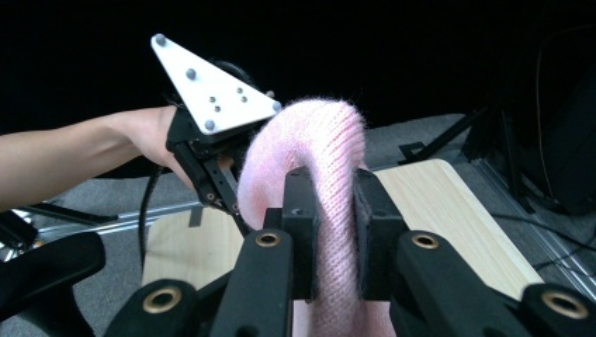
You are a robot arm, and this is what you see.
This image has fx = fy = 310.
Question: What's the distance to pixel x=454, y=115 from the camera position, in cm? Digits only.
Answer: 160

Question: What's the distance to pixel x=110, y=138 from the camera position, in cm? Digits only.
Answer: 31

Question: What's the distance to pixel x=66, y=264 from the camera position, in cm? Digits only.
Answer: 47

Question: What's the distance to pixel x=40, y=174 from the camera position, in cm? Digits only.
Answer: 32

